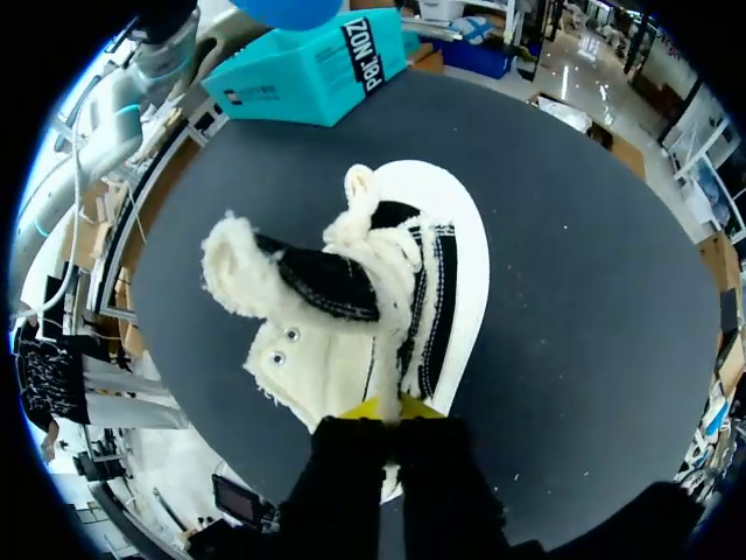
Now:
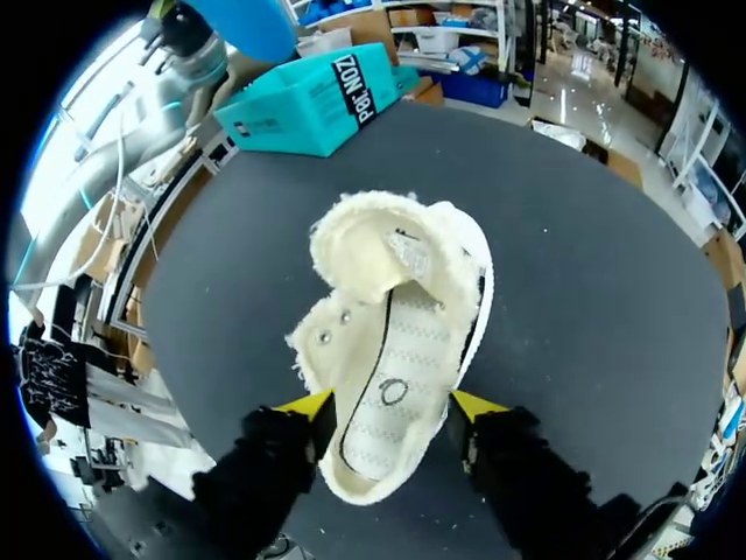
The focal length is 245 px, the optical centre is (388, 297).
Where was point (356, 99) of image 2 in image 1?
[365, 66]
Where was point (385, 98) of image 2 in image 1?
[394, 66]
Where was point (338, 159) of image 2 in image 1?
[342, 129]
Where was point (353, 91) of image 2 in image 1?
[363, 57]
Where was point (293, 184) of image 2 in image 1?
[291, 157]
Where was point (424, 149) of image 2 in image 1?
[439, 125]
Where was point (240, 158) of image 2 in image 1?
[230, 127]
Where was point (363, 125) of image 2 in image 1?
[370, 93]
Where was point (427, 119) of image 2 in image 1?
[439, 92]
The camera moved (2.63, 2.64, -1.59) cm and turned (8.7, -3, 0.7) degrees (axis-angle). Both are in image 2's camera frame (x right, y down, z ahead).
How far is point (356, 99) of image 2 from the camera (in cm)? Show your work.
Same point in image 1: (365, 66)
Lens distortion: too large to triangulate
Depth: about 30.4 cm
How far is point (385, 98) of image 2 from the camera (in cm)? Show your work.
Same point in image 1: (394, 66)
Lens distortion: too large to triangulate
Depth: about 35.1 cm
